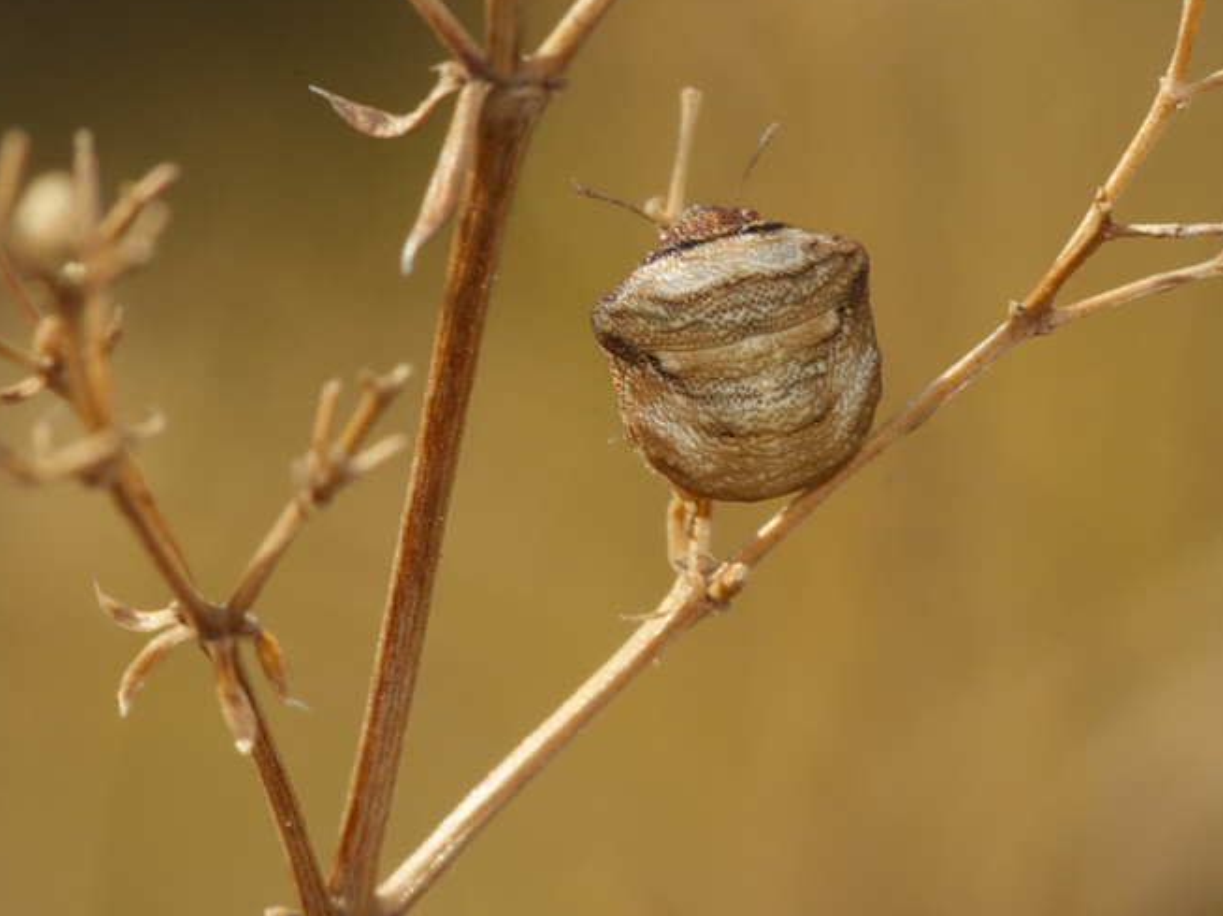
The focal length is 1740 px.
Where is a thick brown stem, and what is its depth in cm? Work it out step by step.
Position in the image: (432, 486)
Edge pixels: (348, 913), (505, 88)
Span in pixels = sqrt((505 - 348)^2 + (913 - 88)^2) = 840 px
Real span: about 1.9 cm
Distance from the camera = focal length * real span / span in pixels = 1740 * 1.9 / 840 = 3.9 cm
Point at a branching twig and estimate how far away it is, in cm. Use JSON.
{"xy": [932, 399], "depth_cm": 4.5}
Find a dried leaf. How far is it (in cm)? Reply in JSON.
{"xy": [447, 172], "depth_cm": 3.5}
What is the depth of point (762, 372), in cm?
4.4
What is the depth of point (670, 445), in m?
0.046
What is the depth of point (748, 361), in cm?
4.4
